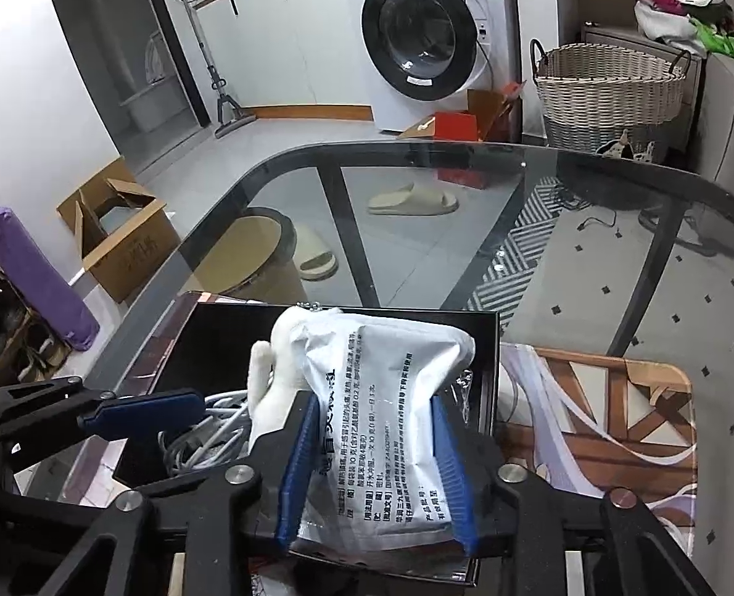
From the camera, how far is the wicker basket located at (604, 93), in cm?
66.7 cm

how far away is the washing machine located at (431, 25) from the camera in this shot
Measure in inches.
40.4 in

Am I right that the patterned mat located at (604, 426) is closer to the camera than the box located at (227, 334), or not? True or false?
true

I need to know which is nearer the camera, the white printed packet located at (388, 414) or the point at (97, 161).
the white printed packet located at (388, 414)

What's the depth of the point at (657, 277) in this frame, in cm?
26.6 cm

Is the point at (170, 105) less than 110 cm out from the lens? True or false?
false

